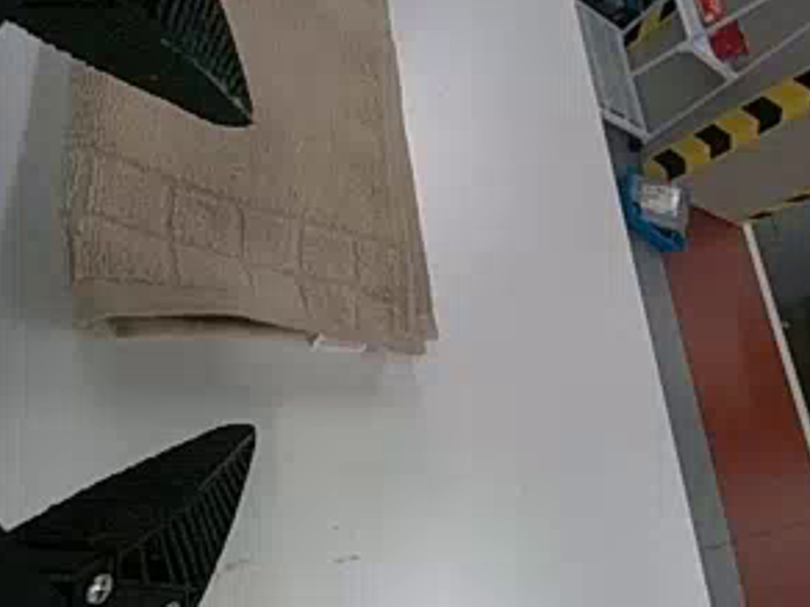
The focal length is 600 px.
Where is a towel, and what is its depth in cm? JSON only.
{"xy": [242, 231], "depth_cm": 26.4}
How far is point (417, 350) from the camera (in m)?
0.29
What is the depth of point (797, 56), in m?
2.01
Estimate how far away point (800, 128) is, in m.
2.16
